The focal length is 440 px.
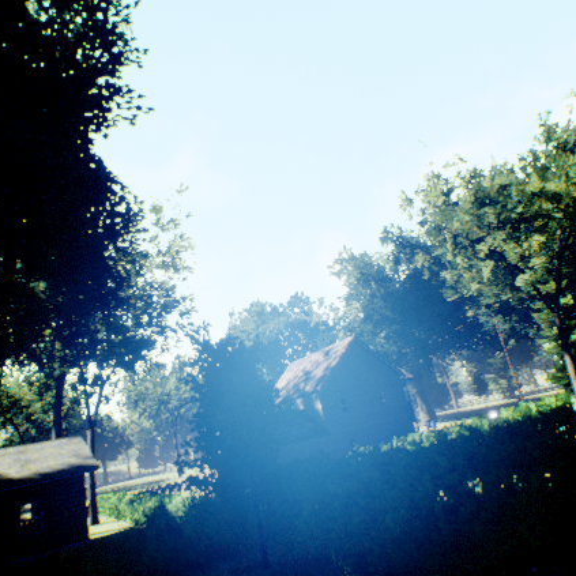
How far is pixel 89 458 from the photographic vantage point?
78.9 ft

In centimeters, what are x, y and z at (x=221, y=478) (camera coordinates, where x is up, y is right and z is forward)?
(-641, -224, 1440)

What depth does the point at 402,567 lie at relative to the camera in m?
10.2

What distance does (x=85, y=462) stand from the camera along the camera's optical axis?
23.4 meters

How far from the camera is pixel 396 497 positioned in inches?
423

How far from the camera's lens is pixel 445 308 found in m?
78.1

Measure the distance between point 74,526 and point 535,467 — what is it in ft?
75.5

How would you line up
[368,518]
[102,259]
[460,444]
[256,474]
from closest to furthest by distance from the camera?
[460,444] → [368,518] → [256,474] → [102,259]

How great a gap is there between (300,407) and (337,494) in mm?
26113

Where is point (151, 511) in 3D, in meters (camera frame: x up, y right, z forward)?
(-14.63, -8.91, 27.98)

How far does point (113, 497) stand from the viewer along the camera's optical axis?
38452 mm

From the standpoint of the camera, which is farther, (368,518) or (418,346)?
(418,346)

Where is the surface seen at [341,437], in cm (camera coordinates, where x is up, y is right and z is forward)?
(-1270, 451, 3647)

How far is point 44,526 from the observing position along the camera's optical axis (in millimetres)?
21541

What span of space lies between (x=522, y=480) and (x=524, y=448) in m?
0.63

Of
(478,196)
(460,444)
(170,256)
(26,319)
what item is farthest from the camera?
(170,256)

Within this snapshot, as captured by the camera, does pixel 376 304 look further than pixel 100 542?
Yes

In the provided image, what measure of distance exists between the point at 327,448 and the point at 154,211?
77.6 ft

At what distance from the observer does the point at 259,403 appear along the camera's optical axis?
601 inches

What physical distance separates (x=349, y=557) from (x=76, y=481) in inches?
677

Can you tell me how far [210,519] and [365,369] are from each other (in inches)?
1011

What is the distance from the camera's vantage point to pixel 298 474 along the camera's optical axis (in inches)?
580
